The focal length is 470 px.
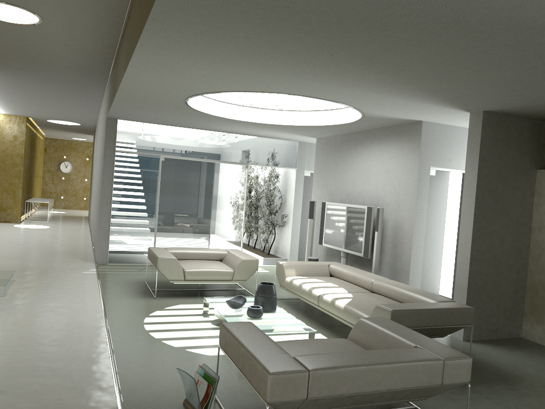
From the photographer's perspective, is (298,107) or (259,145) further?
(259,145)

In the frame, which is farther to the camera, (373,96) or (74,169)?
(74,169)

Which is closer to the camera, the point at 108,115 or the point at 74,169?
the point at 108,115

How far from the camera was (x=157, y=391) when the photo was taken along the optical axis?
141 inches

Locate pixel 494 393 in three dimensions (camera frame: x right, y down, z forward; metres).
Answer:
(1.91, 1.62, 4.05)

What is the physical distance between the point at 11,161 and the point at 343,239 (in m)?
11.5

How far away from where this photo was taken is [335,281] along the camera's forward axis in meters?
6.36

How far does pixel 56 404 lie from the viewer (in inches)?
128

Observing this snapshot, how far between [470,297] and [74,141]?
20.8 metres

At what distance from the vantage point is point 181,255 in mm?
7266

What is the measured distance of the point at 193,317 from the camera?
5.68m

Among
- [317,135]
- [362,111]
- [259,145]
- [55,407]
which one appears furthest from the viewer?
[259,145]

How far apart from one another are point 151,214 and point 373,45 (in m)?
6.52

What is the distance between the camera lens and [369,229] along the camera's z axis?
705 centimetres

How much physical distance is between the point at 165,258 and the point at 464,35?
4.69 m

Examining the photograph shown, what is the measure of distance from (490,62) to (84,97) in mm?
8859

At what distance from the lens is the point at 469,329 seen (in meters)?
5.58

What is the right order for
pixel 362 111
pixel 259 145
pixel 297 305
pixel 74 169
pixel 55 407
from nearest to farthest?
pixel 55 407
pixel 362 111
pixel 297 305
pixel 259 145
pixel 74 169

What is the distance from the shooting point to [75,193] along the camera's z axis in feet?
73.7

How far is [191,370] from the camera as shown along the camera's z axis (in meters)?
4.04

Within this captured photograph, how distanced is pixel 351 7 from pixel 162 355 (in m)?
3.33

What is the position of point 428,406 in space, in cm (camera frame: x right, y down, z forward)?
(121, 157, 368)

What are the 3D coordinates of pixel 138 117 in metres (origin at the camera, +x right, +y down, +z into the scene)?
(-2.39, -1.54, 8.39)
